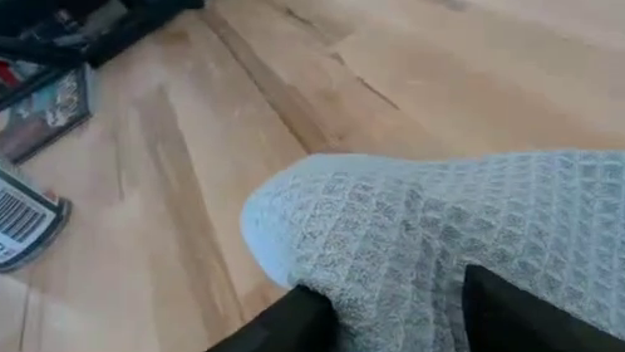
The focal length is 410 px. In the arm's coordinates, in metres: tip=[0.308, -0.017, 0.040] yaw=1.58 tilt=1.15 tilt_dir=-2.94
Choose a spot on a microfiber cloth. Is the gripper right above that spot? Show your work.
Microfiber cloth: pixel (614, 231)
Where the gripper would land: (403, 284)
Error right in the picture: about 0.061 m
Error up in the picture: about 0.021 m
Picture right, in the arm's axes = (cos(yaw), sin(yaw)) = (cos(1.58), sin(1.58)) = (-0.009, 1.000)
Picture up, in the arm's axes = (-sin(yaw), cos(yaw)) = (-1.000, -0.009)
Move = error right * picture right + error up * picture up = 0.061 * (-0.009, 1.000) + 0.021 * (-1.000, -0.009) = (-0.022, 0.061) m
Goal = tip + move = (0.308, -0.017) + (-0.022, 0.061) = (0.286, 0.044) m
Length of the move = sqrt((-0.022)^2 + 0.061^2) = 0.065 m
Lined up (within 0.02 m)? 0.065 >= 0.02, so no
